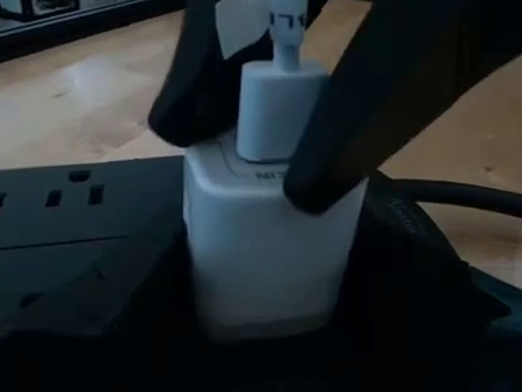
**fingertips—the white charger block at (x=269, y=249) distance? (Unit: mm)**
24 mm away.

